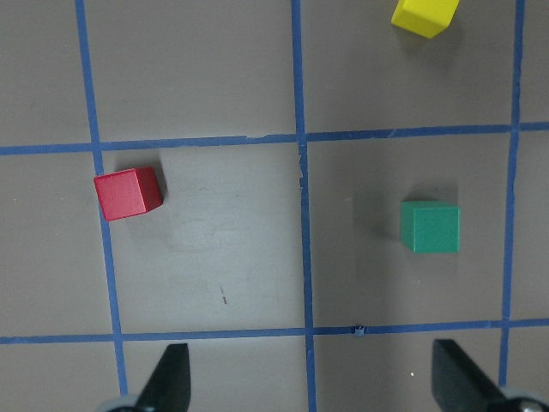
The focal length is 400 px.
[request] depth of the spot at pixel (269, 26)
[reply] 44.0 cm
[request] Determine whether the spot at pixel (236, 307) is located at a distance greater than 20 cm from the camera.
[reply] yes
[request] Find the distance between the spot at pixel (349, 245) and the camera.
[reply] 47.6 cm
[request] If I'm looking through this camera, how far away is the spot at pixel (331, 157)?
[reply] 46.1 cm
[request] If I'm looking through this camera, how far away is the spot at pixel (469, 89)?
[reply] 44.6 cm
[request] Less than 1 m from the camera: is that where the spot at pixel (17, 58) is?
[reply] yes
